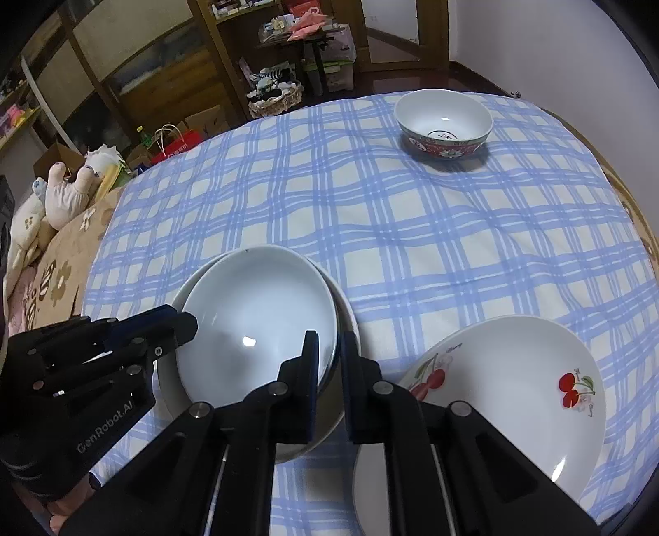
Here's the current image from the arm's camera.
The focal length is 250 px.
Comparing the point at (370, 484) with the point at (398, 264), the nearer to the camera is the point at (370, 484).
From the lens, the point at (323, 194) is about 24.7 cm away.
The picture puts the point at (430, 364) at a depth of 13.3 cm.
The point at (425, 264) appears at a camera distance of 18.9 cm.
